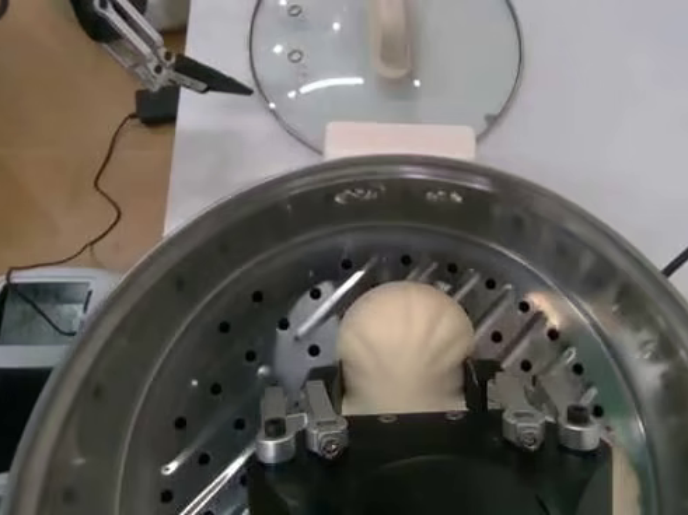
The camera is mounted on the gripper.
- Which is the closer of the two, pixel (9, 428) or pixel (603, 237)?
- Pixel (603, 237).
- Tell me how far into the scene pixel (409, 88) sits, measured from the camera. Roughly is fine.
- About 452 mm.
- Is pixel (405, 228) nearer to the camera than pixel (457, 189), or the other way round?
- Pixel (457, 189).
- Which sits in front relative to the camera, pixel (541, 249) or pixel (234, 44)?
- Pixel (541, 249).
